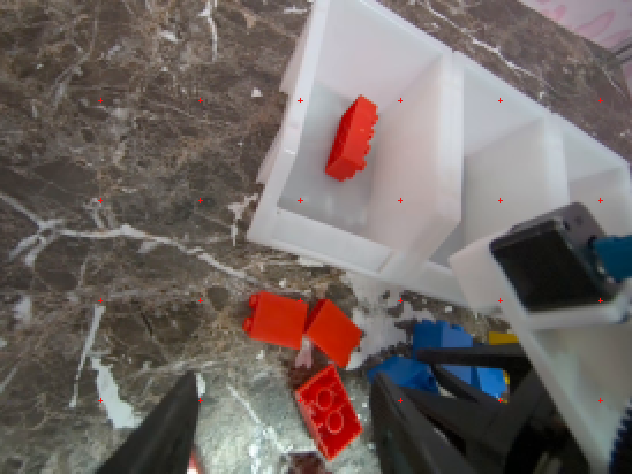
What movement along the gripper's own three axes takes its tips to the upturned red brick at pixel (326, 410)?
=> right 3.2 cm, down 9.8 cm, forward 5.5 cm
